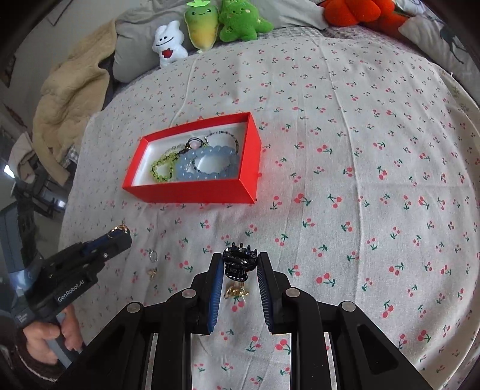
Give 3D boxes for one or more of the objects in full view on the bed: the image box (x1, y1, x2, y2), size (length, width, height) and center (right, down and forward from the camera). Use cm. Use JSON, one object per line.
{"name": "red box", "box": [122, 112, 261, 204], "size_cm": [18.7, 10.9, 4.9], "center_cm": [-6.9, -4.5, 23.4]}

